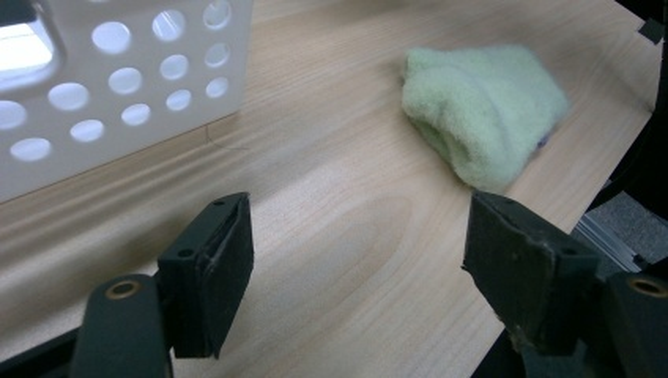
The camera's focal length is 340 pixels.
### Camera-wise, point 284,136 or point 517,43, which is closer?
Point 284,136.

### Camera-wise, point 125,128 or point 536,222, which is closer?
Point 536,222.

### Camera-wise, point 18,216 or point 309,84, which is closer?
Point 18,216.

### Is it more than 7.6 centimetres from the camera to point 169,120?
Yep.

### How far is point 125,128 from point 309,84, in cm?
9.0 centimetres.

